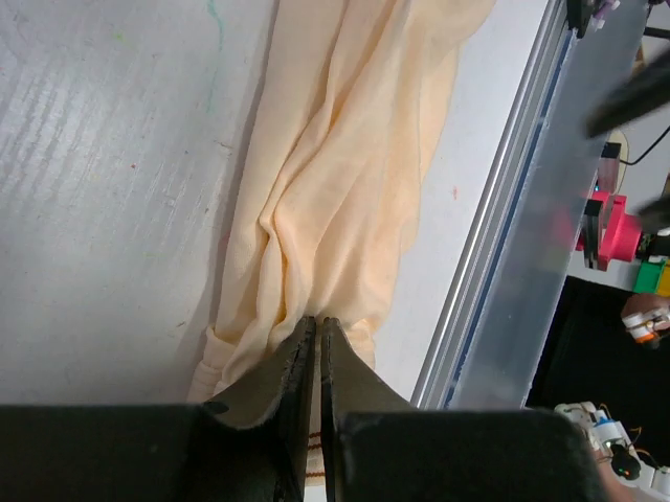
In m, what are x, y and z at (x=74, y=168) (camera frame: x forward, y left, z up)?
(0.081, 0.054, 0.017)

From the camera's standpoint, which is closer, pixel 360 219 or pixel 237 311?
pixel 237 311

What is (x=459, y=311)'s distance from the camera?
0.993 feet

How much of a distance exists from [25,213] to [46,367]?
0.033 meters

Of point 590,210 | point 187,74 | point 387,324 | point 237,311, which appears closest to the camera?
point 187,74

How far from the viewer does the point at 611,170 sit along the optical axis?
0.781 meters

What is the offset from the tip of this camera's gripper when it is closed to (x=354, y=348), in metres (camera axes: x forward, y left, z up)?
(0.015, -0.013, -0.013)

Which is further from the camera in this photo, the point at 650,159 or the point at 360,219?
the point at 650,159

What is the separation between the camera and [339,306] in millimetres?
153

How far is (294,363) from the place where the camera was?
9.8 cm

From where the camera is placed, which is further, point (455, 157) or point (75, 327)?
point (455, 157)

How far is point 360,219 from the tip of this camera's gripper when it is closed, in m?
0.040

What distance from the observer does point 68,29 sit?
75 mm

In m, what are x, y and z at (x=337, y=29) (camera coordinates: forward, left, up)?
(0.127, 0.001, 0.070)

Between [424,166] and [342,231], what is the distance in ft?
0.228

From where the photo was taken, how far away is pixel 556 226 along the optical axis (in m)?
0.546

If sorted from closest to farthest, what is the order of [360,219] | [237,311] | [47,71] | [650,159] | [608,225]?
[47,71]
[237,311]
[360,219]
[608,225]
[650,159]

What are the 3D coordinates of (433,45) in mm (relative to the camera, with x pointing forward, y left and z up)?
(161, -37, 83)

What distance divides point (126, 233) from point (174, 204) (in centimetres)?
1.3

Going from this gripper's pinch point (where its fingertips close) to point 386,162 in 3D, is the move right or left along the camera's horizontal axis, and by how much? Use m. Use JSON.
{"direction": "right", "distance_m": 0.025}

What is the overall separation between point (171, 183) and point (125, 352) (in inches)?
1.70

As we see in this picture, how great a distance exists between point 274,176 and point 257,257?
0.082 feet

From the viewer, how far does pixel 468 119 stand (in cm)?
23.8

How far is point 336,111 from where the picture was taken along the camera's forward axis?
0.433ft

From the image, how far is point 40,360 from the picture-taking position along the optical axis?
0.085 meters

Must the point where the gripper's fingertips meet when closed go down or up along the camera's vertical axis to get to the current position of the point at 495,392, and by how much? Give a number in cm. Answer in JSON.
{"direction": "down", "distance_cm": 14.0}
